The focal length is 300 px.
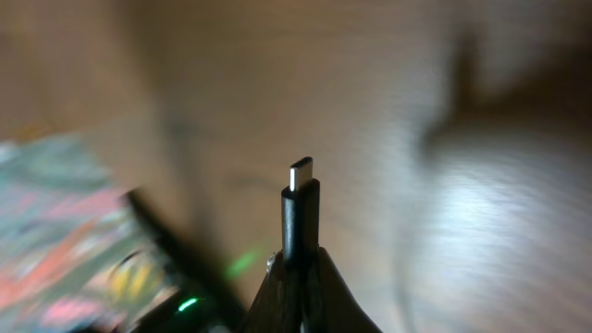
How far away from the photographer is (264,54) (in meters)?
0.147

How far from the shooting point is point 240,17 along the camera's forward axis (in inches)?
5.84

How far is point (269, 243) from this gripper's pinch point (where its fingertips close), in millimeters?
125

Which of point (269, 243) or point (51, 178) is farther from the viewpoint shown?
point (51, 178)

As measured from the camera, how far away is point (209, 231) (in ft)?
0.953

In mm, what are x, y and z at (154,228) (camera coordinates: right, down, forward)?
(-184, 85, 398)

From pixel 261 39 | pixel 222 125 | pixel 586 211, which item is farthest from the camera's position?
pixel 222 125

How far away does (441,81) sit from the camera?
0.097 m

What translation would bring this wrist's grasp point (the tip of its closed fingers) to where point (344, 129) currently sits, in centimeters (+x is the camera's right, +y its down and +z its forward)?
(2.3, -5.0, 3.7)

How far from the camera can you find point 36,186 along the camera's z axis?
0.704m

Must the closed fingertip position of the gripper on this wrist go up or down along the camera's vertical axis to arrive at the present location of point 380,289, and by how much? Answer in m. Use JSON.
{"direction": "down", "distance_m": 0.029}

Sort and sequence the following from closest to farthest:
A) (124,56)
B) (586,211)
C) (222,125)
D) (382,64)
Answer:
(586,211) → (382,64) → (222,125) → (124,56)

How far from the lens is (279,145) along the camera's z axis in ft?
0.545

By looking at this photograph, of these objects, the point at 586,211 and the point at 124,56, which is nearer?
the point at 586,211

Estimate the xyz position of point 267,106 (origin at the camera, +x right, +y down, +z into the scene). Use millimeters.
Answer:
(-14, -31, 160)

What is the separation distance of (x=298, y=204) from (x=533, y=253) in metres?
0.082

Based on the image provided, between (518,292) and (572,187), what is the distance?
4.5 centimetres

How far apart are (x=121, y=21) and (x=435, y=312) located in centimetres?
29.9

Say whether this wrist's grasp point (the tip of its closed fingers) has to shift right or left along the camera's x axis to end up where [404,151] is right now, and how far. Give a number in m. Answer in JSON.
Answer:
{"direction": "right", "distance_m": 0.043}

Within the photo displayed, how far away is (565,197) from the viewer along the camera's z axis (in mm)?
86

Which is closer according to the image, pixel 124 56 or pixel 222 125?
pixel 222 125

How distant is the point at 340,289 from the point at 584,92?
0.256 feet

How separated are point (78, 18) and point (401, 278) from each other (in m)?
0.396

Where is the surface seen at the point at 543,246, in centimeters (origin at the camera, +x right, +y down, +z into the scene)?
(8.0, 2.6, 9.5)

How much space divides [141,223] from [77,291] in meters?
0.724

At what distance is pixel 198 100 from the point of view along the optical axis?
0.684 feet

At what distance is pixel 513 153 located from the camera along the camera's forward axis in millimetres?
90
